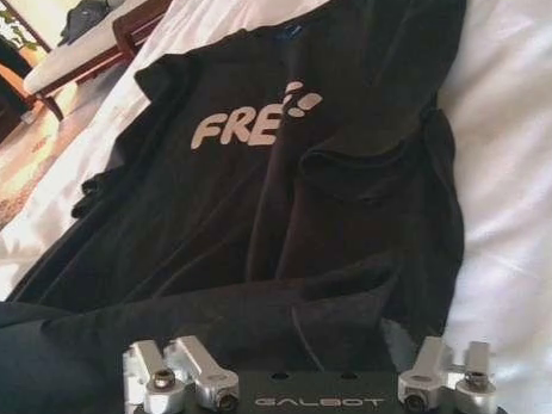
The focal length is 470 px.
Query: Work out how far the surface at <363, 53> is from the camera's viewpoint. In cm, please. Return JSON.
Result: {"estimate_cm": 43.2}
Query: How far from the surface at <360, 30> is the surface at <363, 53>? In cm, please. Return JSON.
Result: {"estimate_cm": 4.6}
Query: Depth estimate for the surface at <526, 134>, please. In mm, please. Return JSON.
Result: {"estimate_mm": 291}
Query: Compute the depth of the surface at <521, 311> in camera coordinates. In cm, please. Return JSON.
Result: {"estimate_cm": 22.0}
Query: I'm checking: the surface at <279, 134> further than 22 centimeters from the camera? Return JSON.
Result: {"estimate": true}
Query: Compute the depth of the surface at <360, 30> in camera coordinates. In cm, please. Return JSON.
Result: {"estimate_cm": 46.4}
